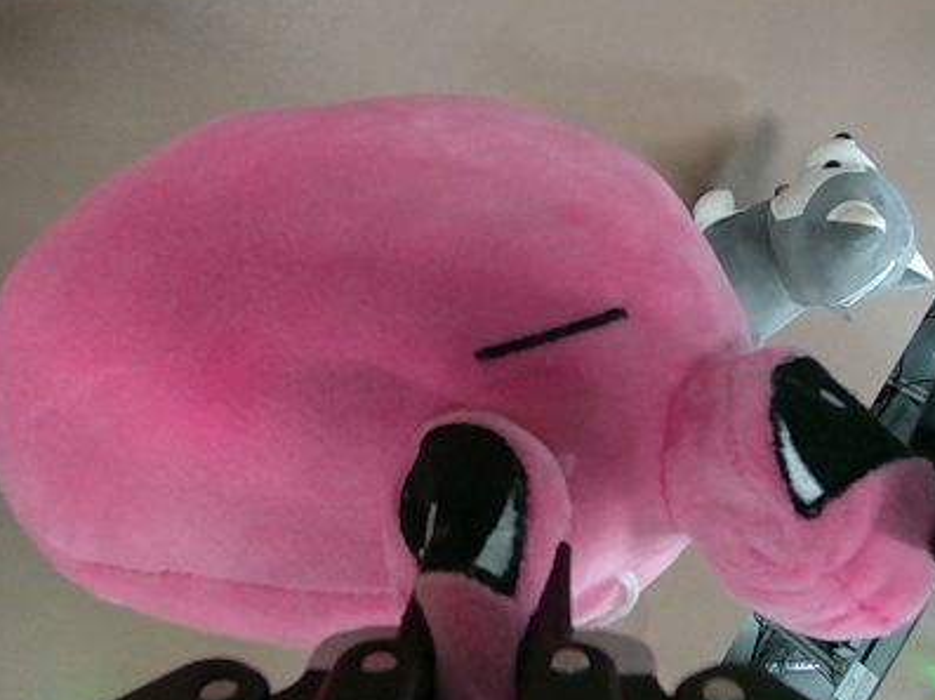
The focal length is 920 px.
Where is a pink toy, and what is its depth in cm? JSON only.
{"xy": [323, 331], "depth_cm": 17.3}
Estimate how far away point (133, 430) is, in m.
0.169
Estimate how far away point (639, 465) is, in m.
0.182
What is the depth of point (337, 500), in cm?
16.9
